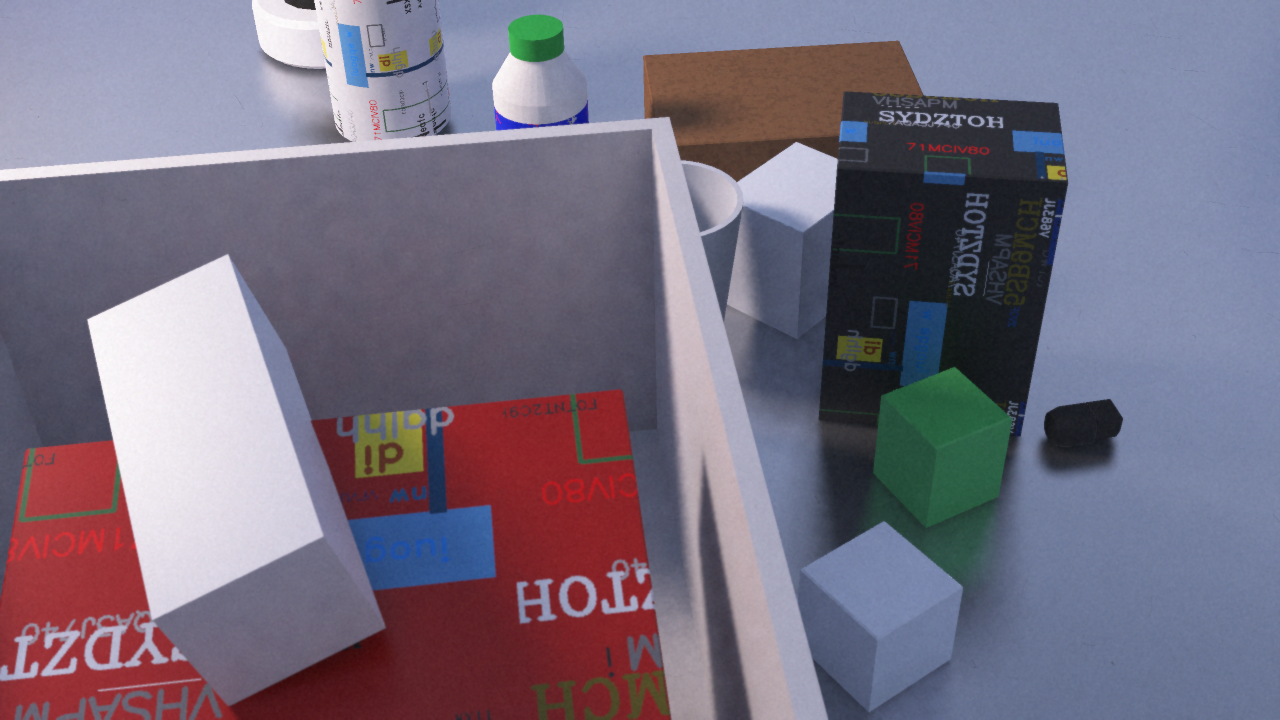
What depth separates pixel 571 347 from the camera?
69.5cm

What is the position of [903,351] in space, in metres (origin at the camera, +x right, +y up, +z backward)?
(0.122, 0.004, -0.705)

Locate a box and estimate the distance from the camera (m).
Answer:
(940, 247), 0.665 m

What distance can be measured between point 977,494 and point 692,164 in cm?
21.2

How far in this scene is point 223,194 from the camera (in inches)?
24.50

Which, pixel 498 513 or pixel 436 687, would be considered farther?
pixel 498 513

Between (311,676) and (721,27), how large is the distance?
0.688 metres

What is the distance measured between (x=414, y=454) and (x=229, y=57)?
1.957ft

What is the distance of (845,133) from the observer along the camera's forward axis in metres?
0.668

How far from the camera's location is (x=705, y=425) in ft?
1.754

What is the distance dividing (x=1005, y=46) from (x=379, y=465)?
0.653m

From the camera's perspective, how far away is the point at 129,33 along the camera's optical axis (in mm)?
1069

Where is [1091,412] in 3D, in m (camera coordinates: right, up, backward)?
(0.213, -0.025, -0.715)

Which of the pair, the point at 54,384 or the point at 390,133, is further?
the point at 390,133

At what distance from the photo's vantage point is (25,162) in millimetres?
939

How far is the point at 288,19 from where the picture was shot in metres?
1.004

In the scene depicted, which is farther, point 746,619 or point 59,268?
point 59,268

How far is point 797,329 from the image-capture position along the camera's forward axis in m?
0.784
